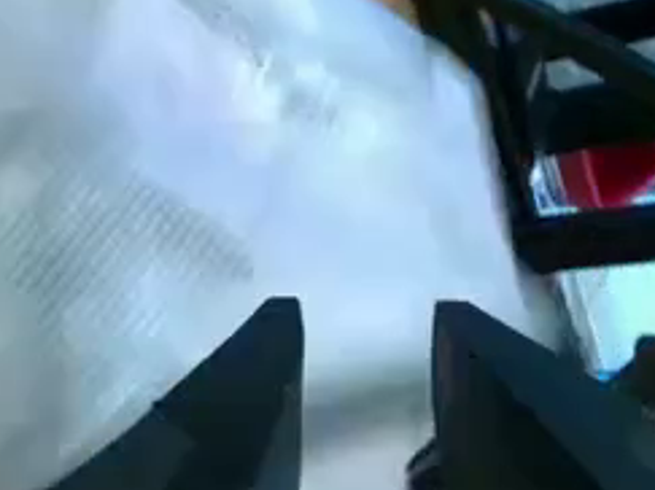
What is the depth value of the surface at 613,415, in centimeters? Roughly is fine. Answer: 7 centimeters
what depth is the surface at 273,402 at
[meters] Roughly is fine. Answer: 0.07 meters
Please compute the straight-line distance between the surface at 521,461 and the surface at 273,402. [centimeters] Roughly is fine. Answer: 2 centimeters
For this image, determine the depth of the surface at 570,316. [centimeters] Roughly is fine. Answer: 77 centimeters
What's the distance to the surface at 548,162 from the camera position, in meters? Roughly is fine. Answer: 0.73 meters
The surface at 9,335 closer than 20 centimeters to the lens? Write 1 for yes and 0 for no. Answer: 0
